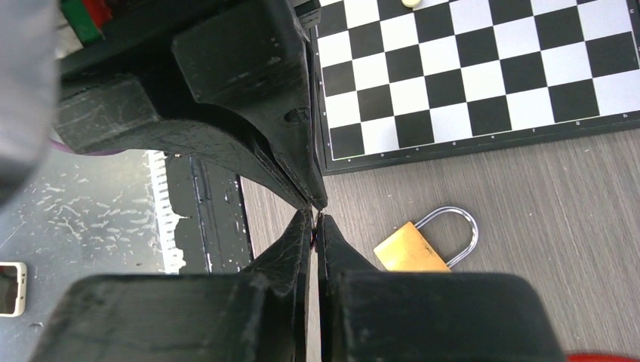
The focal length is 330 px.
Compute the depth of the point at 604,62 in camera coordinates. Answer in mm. Approximately 290 millimeters.
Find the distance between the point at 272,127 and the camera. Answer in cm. Approximately 9.9 centimeters.
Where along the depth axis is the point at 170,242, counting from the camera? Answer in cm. It's about 42.9 centimeters away.
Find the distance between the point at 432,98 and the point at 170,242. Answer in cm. The distance is about 36.7 centimeters.
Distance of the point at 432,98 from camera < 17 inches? Yes
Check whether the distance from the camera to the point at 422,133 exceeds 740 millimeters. No
